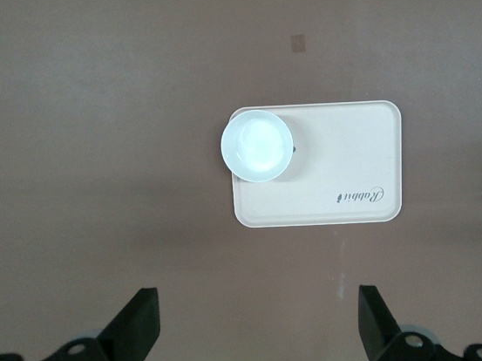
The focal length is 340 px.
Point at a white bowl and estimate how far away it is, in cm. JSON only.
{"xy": [256, 139], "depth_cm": 59.2}
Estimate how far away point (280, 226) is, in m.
0.63
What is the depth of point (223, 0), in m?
0.58
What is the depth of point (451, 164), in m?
0.61
